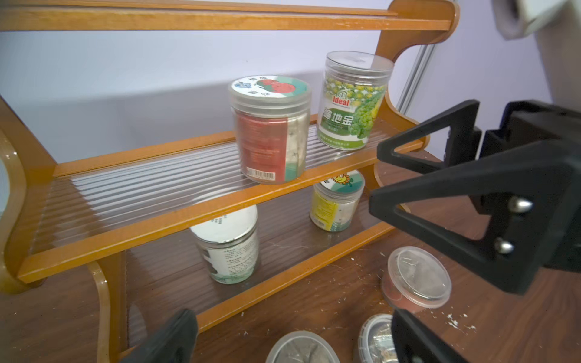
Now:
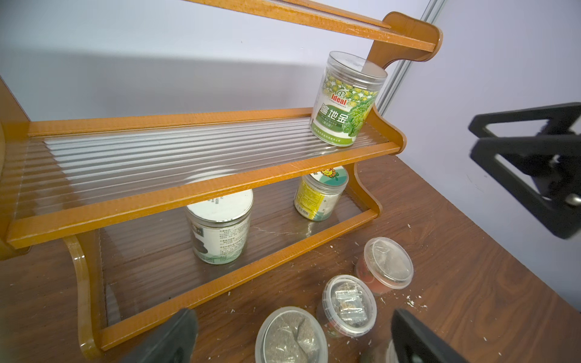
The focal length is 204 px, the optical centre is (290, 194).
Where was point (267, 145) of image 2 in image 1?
hidden
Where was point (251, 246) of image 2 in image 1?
[265, 263]
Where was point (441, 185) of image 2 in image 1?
hidden
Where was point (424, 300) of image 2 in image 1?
[471, 320]
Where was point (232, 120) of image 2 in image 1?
[235, 137]
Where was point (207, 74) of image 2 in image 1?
[217, 97]
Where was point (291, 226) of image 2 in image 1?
[307, 239]
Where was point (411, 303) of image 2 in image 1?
[454, 323]
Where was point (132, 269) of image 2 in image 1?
[153, 291]
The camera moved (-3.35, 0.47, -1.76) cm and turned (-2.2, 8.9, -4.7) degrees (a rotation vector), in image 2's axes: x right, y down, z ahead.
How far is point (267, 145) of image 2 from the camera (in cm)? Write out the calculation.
In image 1: hidden, so can't triangulate
Estimated depth ≈ 27.8 cm
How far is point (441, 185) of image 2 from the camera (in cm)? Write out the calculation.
In image 1: hidden, so can't triangulate
Estimated depth ≈ 63.2 cm
